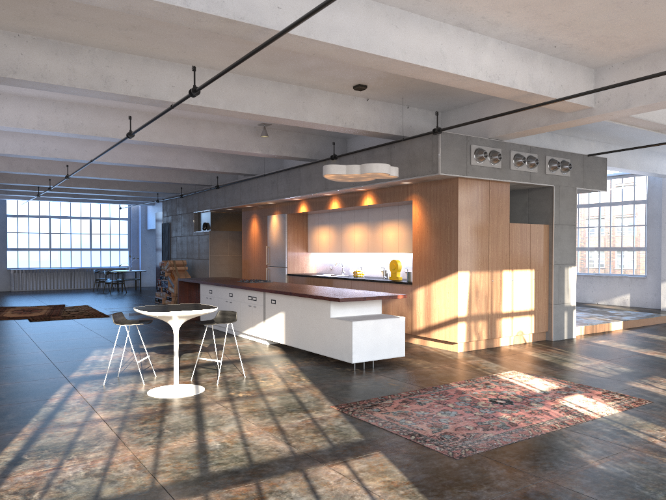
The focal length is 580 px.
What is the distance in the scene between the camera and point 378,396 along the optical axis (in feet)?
20.5

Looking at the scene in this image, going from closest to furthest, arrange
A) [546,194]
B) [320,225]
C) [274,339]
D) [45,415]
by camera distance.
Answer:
1. [45,415]
2. [274,339]
3. [546,194]
4. [320,225]

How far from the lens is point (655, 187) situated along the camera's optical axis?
15.7 metres

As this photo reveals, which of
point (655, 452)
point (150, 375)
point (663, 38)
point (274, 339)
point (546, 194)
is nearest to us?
point (655, 452)

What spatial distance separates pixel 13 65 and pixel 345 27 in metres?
3.77

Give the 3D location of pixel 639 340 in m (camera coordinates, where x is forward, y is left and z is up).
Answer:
(10.21, -4.99, -1.37)

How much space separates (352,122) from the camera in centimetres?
887

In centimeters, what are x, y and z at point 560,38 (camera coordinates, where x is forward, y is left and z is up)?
(648, -229, 252)

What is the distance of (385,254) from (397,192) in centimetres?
189

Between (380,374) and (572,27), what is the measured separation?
15.0 feet

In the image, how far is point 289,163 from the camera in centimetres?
1444

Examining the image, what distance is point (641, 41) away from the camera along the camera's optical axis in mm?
6578

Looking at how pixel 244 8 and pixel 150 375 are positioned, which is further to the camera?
pixel 150 375

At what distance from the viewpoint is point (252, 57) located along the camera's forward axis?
711cm

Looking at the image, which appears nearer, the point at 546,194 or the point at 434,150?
the point at 434,150

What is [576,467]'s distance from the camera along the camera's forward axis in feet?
13.8

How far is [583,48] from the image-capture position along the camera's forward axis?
267 inches

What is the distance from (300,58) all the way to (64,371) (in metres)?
5.07

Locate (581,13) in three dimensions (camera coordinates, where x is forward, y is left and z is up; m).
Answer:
(5.80, -2.26, 2.50)

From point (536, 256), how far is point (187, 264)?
11310mm

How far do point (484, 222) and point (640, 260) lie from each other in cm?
899

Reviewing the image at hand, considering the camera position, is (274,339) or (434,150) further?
(274,339)

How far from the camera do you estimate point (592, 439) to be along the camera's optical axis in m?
4.84
